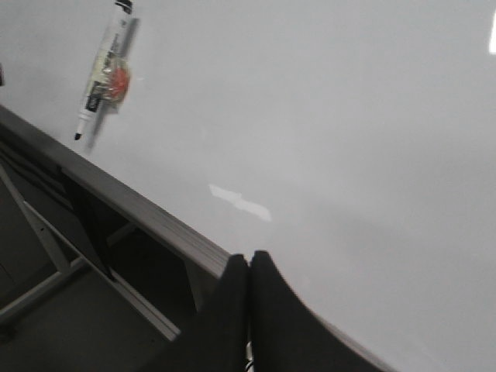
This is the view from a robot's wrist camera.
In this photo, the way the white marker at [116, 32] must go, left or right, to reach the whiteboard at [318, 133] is right.
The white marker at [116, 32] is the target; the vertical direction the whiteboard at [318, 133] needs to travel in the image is up.
